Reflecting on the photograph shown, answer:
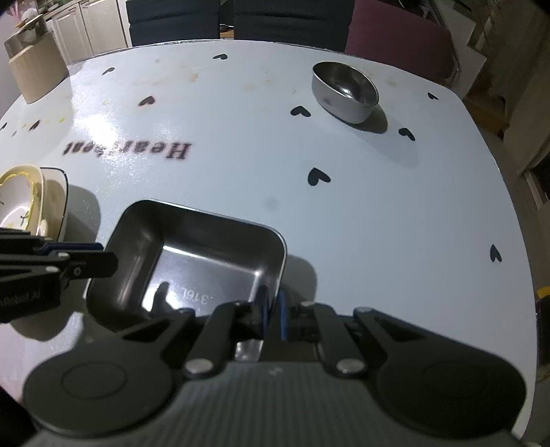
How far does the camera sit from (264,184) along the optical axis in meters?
0.253

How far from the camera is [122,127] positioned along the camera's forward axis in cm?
28.1

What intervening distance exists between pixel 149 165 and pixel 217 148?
8.0 cm

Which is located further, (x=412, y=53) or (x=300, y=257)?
(x=412, y=53)

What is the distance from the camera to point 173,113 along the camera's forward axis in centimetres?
29.6

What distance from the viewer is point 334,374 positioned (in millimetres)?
58

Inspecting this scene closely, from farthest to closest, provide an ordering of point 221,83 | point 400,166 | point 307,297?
point 221,83 > point 400,166 > point 307,297

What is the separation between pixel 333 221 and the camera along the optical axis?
0.241 metres

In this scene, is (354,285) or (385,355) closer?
(385,355)

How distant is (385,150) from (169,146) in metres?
0.267

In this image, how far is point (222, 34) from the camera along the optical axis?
0.672 m

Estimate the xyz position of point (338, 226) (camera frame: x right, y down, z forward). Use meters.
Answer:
(0.059, -0.008, 0.239)

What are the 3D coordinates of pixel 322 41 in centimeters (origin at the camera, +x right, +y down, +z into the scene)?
(15.1, -63.9, 65.5)

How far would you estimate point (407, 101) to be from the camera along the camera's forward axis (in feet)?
1.192

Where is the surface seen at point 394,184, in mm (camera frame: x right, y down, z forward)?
(137, -59, 270)

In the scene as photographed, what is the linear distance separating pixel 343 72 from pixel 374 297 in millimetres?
319

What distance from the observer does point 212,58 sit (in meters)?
0.372

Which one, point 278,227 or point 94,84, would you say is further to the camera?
point 94,84

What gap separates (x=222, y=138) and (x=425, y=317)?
11.46 inches

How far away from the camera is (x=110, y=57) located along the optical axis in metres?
0.393

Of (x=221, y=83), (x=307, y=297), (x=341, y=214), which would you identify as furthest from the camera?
(x=221, y=83)

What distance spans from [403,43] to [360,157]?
1658mm

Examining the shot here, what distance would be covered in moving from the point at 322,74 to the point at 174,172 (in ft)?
0.825
